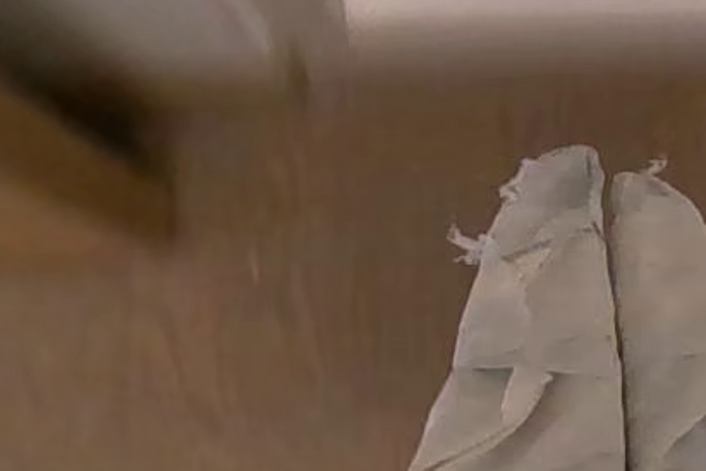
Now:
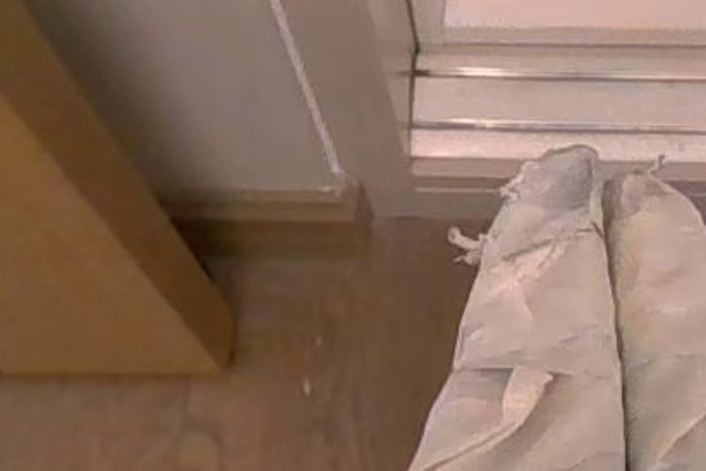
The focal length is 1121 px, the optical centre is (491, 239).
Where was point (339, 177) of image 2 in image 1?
[265, 51]
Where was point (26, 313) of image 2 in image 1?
out of view
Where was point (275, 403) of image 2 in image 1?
[223, 281]
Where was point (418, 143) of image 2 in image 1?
out of view
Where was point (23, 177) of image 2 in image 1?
out of view
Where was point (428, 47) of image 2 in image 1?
out of view
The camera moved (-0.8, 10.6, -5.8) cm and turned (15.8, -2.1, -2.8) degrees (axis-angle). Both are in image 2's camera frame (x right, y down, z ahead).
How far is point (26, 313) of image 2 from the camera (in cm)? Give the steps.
Same point in image 1: out of view, so can't triangulate
Depth by eye ≈ 64.3 cm
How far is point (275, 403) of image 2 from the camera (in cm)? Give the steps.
Same point in image 1: (223, 281)
Lens distortion: small
With the camera's turn undone = (223, 281) rotated by (-15.8, 2.1, 2.8) degrees = (245, 587)
Disparity in y = 587 - 403 = 184 px
Pixels from centre = 587 - 239 = 348 px
Depth = (focal length * move down - pixels from centre * move ahead) / disparity = (1121 * 10.6 - 348 * (-5.8)) / 184 = (11882.6 - (-2018.4)) / 184 = 13901 / 184 = 75.5 cm
